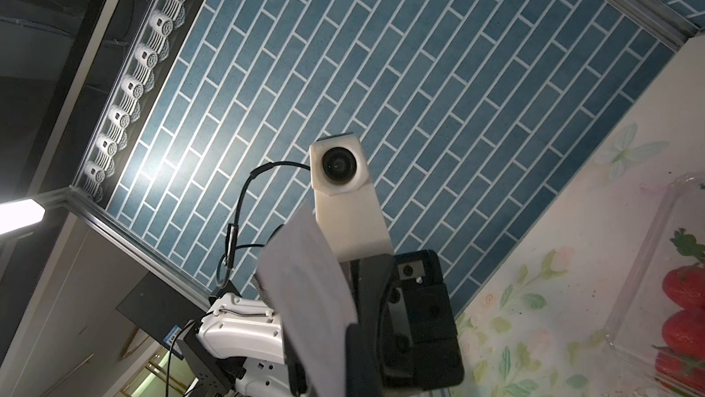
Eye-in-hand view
How far in the gripper's pointing direction does the strawberry box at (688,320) lie beyond the fingertips, in mm?
Answer:
116mm
How much left-right adjustment before the fingers are lined up with the strawberry box, in mm?
Answer:
Right by 298mm
